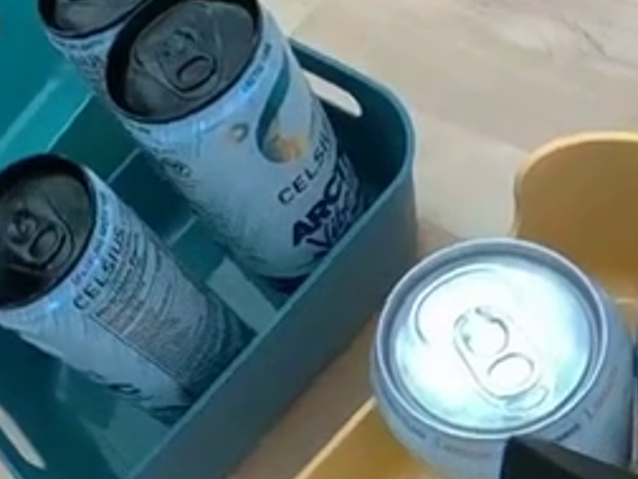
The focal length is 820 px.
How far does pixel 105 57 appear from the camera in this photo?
0.919ft

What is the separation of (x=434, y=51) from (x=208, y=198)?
19.3cm

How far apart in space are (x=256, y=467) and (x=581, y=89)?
0.216m

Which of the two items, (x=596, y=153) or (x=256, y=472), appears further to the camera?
(x=256, y=472)

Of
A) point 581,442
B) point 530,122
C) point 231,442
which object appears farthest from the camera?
point 530,122

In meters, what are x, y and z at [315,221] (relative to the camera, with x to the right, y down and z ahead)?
(-0.003, -0.006, 0.307)

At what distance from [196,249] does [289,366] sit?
0.112 m

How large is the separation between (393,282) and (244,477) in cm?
10.5

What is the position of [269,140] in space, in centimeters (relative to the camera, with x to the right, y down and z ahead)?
(-1.7, -3.1, 26.5)

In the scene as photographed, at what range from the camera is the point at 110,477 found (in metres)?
0.361

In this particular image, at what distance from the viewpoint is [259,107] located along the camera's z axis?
0.255 m

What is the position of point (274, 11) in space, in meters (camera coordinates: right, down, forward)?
(-0.028, -0.128, 0.482)

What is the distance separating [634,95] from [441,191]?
85 millimetres

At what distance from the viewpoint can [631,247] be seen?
0.319 m

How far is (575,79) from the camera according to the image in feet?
1.312

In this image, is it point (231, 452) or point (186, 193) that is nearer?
point (186, 193)

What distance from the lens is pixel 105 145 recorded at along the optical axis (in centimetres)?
40.0

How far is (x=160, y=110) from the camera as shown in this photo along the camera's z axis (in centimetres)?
25.1

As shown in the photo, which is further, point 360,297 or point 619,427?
point 360,297

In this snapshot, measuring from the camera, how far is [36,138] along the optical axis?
494 mm

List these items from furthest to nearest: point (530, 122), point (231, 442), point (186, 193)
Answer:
point (530, 122) > point (231, 442) > point (186, 193)

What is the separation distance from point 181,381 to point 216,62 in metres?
0.117

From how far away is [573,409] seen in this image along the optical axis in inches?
8.31
